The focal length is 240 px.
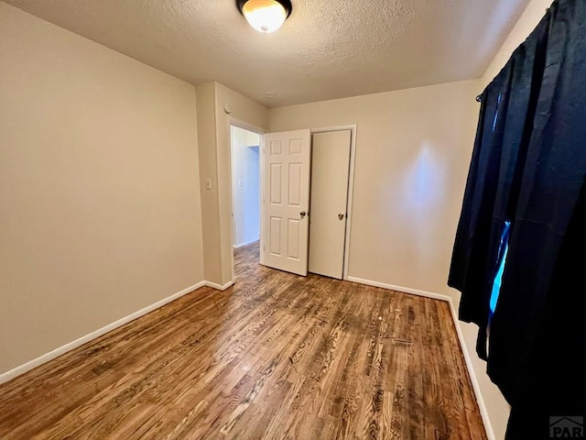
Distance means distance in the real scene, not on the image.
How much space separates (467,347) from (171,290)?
113 inches

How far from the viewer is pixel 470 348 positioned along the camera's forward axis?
1.79m

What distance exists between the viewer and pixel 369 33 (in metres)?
1.67

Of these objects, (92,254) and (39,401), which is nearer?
(39,401)

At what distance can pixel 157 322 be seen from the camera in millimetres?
2293

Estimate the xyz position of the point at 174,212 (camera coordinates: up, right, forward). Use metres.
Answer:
(0.09, -1.31, 2.62)

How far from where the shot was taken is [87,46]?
71.7 inches

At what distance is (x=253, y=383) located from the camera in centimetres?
162

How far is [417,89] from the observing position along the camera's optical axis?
2.63 m

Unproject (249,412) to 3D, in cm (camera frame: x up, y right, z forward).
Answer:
(-115, -26, 142)

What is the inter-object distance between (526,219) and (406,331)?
70.3 inches

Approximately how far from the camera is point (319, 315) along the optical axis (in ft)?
8.06

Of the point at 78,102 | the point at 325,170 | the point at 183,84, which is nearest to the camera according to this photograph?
the point at 78,102

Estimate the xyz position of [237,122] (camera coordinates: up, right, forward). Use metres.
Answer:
(1.21, -0.69, 2.95)

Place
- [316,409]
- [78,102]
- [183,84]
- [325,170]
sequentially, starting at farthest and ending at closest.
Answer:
[325,170], [183,84], [78,102], [316,409]

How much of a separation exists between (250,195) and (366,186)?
2786 millimetres

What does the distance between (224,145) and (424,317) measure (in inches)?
113

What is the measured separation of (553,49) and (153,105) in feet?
9.03

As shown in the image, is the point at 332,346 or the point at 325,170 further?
the point at 325,170

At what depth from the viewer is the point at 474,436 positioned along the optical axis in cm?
131

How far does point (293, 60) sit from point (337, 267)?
250cm

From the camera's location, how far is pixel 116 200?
2.11 meters

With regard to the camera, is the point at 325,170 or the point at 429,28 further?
the point at 325,170
